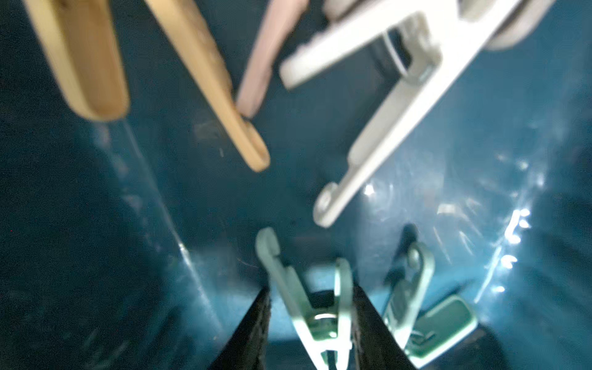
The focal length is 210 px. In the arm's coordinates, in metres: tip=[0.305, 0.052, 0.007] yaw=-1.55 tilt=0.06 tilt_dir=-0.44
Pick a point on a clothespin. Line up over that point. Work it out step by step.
Clothespin: pixel (323, 320)
Going straight down, the gripper lands at: (306, 298)
Error right in the picture ≈ 0.007 m
Error up in the picture ≈ -0.003 m
Picture right, in the arm's axes = (cos(yaw), sin(yaw)) = (cos(-1.55), sin(-1.55)) = (0.021, -1.000)
Picture up, in the arm's axes = (-sin(yaw), cos(yaw)) = (1.000, 0.021)
Move = error right * picture right + error up * picture up = 0.007 * (0.021, -1.000) + (-0.003) * (1.000, 0.021) = (-0.003, -0.007) m
Goal = tip + move = (0.305, 0.052) + (-0.003, -0.007) = (0.302, 0.045) m
Length of the move = sqrt((-0.003)^2 + (-0.007)^2) = 0.008 m
Lined up already (within 0.02 m)? 0.008 < 0.02, so yes
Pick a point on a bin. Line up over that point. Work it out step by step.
Bin: pixel (96, 256)
Going straight down, the gripper lands at: (306, 298)
Error right in the picture ≈ -0.060 m
Error up in the picture ≈ 0.042 m
Picture right, in the arm's axes = (cos(yaw), sin(yaw)) = (cos(-1.55), sin(-1.55)) = (0.021, -1.000)
Picture up, in the arm's axes = (-sin(yaw), cos(yaw)) = (1.000, 0.021)
Move = error right * picture right + error up * picture up = -0.060 * (0.021, -1.000) + 0.042 * (1.000, 0.021) = (0.041, 0.061) m
Goal = tip + move = (0.305, 0.052) + (0.041, 0.061) = (0.346, 0.113) m
Length of the move = sqrt(0.041^2 + 0.061^2) = 0.073 m
Lined up already (within 0.02 m)? 0.073 >= 0.02, so no
